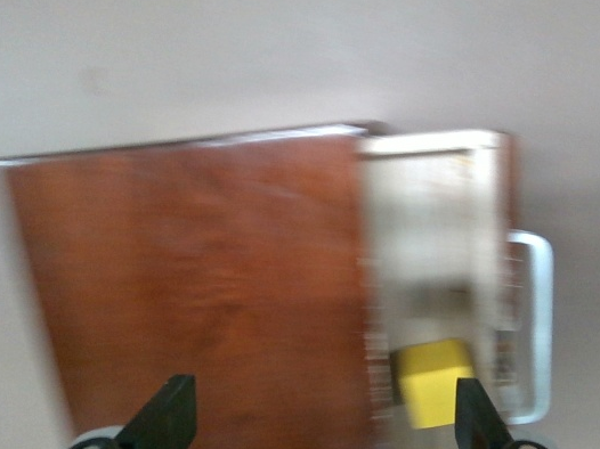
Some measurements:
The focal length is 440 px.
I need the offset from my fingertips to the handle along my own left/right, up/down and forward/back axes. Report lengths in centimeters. 15.2 cm right, 2.5 cm up, 17.8 cm forward.
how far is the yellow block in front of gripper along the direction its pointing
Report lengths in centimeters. About 18.0 cm.
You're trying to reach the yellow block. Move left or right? Right.
